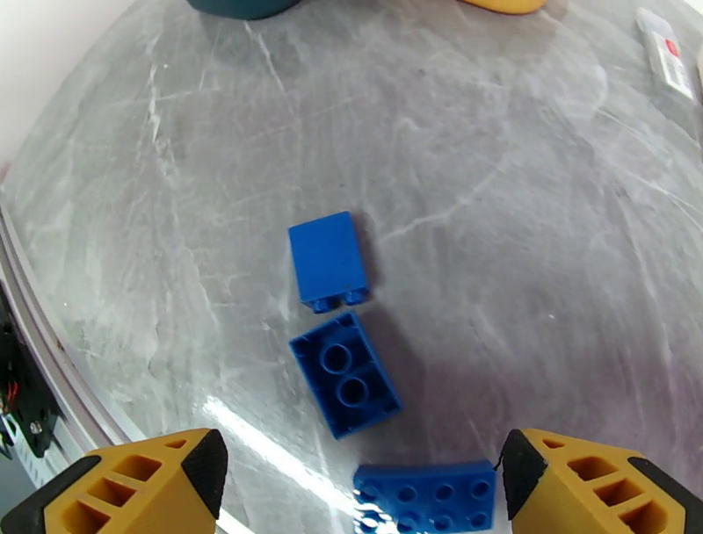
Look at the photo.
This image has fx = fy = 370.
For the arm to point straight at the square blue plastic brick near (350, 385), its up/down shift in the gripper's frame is 0.030 meters down.
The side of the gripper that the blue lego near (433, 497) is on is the right.
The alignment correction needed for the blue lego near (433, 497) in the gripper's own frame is 0.029 meters right and 0.061 meters down.
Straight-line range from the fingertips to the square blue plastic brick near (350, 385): 0.064 meters.
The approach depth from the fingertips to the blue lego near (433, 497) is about 0.015 meters.
